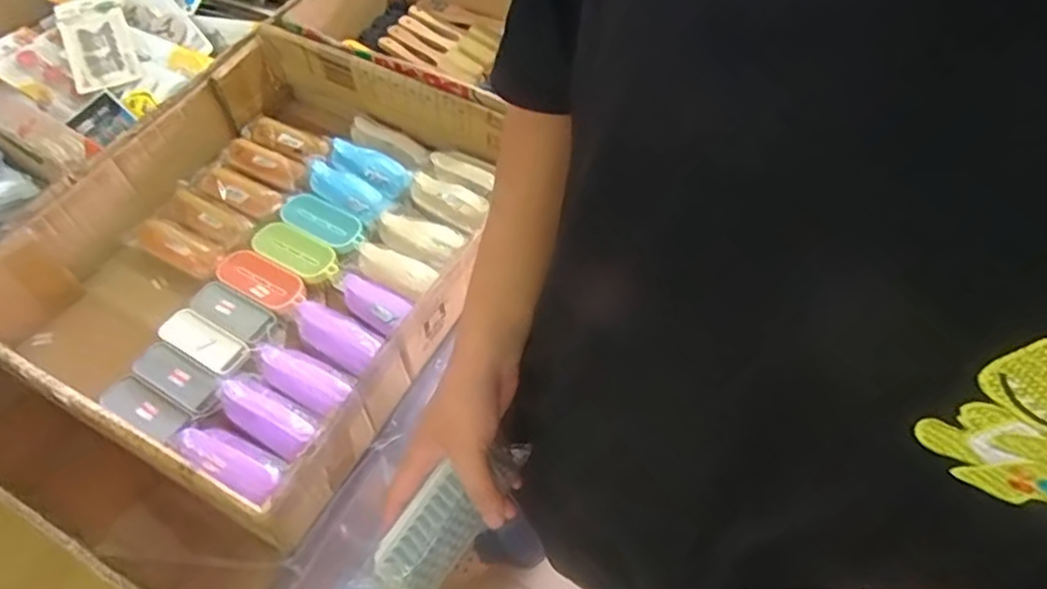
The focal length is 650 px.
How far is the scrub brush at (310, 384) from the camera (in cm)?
76.7
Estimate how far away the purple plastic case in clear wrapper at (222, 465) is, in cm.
70.8
